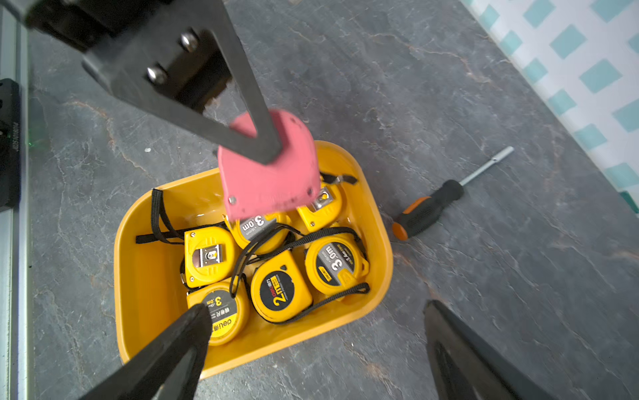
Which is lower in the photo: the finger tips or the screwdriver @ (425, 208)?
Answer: In the photo, the finger tips appear lower than the screwdriver @ (425, 208).
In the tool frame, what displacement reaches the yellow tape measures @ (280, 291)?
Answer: You'd move 0.037 m left, 0.096 m down and 0.099 m forward.
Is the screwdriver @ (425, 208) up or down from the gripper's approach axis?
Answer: In gripper coordinates, the vertical direction toward the screwdriver @ (425, 208) is down.
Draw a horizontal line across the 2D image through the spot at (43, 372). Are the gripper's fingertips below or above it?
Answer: The gripper's fingertips appear above the spot at (43, 372) in the 2D image.
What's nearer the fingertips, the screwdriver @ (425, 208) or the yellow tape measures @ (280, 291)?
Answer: That's the yellow tape measures.
